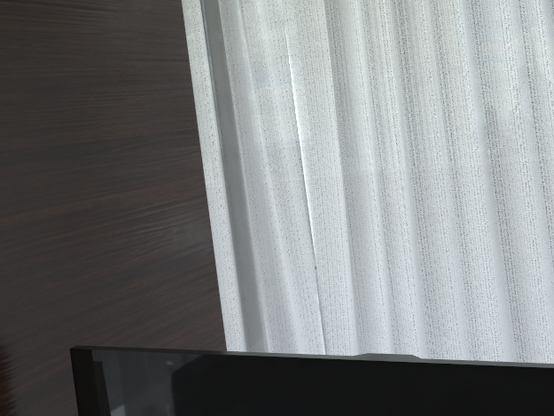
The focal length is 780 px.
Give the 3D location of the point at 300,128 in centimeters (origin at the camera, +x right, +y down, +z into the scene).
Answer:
(8, -28, 269)

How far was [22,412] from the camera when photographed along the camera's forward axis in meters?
1.50

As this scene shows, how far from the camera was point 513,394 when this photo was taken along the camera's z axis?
109 cm

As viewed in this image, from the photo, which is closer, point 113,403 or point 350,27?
point 113,403

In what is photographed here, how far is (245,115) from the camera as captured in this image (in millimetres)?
2765

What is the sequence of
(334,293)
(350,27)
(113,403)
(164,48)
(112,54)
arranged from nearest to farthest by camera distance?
(113,403)
(112,54)
(164,48)
(350,27)
(334,293)

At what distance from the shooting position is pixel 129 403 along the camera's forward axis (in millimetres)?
1425

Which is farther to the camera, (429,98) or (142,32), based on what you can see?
(429,98)

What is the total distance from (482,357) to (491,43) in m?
0.97

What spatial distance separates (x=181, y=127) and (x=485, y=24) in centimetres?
99

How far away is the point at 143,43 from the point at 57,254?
570 mm

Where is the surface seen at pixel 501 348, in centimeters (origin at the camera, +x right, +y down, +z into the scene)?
(70, 44, 252)

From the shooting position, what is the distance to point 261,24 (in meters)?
2.72

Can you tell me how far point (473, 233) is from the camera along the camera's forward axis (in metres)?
2.48

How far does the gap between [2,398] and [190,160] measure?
0.77m

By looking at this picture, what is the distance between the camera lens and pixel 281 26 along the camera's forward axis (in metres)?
2.66

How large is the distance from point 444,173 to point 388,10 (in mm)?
560

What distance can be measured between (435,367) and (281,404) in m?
0.27

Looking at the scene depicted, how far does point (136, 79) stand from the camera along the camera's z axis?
5.99ft

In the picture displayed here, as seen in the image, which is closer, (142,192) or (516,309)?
(142,192)

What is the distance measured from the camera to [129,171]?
1792 mm

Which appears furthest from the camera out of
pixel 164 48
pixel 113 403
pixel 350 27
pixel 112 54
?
pixel 350 27

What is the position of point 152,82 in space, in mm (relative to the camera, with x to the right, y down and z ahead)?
(-303, -303, 1878)
